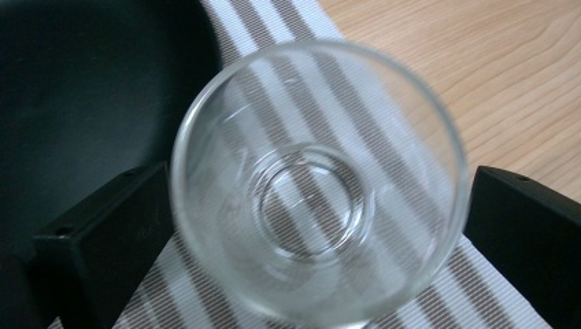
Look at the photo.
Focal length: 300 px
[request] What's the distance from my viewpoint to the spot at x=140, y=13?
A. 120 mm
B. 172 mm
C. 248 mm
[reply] B
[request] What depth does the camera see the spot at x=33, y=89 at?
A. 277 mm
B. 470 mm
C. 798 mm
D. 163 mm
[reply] D
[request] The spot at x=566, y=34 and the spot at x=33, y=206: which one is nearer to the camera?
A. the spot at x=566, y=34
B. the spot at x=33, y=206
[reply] B
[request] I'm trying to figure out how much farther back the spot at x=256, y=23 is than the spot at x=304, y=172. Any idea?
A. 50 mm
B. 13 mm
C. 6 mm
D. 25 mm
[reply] D
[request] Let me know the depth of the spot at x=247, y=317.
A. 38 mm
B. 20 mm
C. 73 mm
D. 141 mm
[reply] D
